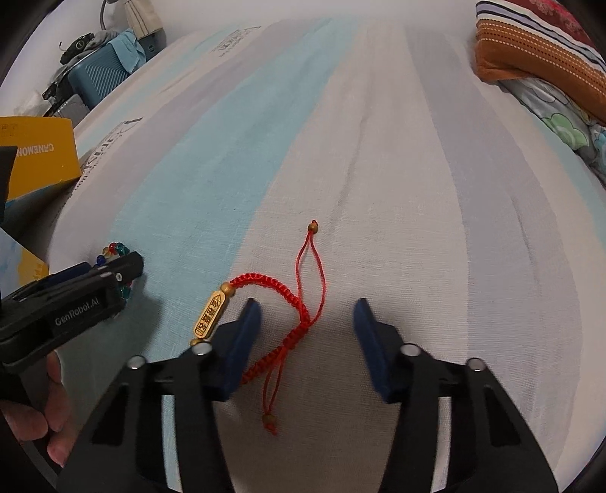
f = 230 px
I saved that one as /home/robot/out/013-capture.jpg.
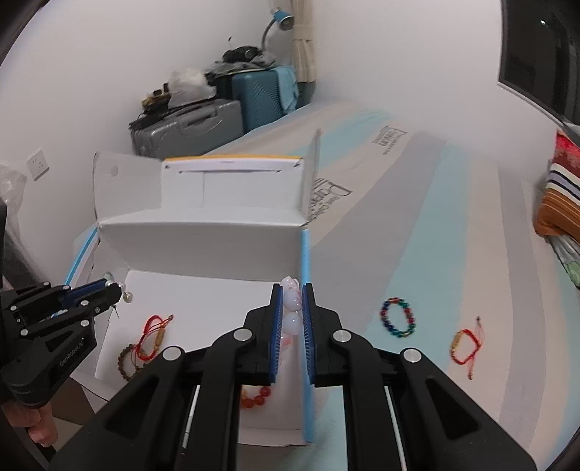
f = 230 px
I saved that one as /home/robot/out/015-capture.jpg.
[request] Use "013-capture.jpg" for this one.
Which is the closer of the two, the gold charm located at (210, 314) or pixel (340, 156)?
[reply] The gold charm located at (210, 314)
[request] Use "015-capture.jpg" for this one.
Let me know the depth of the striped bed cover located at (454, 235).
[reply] Around 17.5 inches
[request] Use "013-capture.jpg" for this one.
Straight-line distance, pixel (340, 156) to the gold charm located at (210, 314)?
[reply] Around 6.1 inches
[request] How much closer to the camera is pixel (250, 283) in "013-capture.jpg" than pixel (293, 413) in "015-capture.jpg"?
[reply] 3.4 inches
